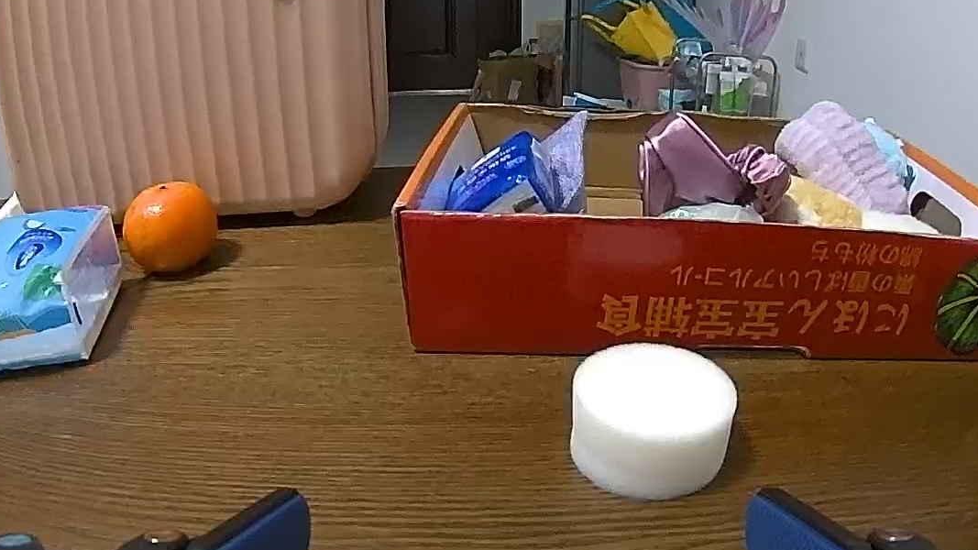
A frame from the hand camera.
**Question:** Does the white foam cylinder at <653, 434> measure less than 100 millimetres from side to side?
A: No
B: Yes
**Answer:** B

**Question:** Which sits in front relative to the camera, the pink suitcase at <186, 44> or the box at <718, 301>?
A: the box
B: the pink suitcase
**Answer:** A

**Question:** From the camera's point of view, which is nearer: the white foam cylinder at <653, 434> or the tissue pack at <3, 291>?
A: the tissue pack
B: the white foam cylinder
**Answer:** B

